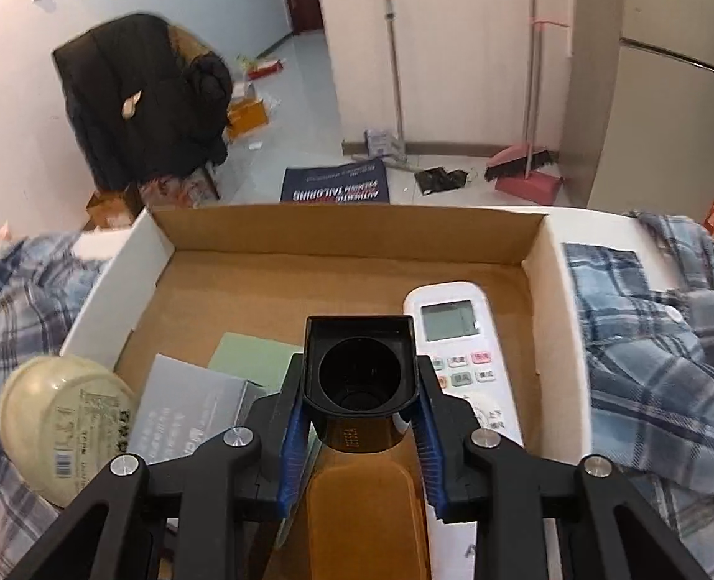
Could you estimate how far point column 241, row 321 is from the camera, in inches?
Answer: Approximately 8.2 inches
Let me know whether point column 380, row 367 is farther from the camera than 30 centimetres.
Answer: No
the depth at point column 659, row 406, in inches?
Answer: Approximately 4.9 inches
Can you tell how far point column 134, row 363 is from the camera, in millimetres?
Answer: Approximately 197 millimetres
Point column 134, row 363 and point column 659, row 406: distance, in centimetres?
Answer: Approximately 27.5 centimetres
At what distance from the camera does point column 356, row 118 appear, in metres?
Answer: Approximately 1.530 metres
